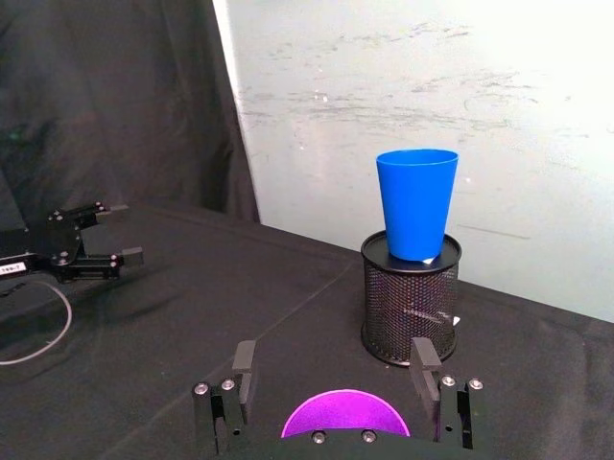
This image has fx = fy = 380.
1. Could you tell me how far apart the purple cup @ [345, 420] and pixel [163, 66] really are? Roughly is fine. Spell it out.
Eighty-eight centimetres
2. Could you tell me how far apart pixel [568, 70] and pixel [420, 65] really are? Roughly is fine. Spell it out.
Twenty-two centimetres
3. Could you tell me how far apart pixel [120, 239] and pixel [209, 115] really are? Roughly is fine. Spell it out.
Forty-five centimetres
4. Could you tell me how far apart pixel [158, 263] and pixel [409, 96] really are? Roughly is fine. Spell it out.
Fifty-two centimetres
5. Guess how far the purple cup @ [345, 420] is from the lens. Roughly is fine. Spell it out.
Twenty-two centimetres
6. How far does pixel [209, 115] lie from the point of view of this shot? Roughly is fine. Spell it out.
Ninety-eight centimetres
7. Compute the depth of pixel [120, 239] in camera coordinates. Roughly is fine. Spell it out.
Sixty-seven centimetres
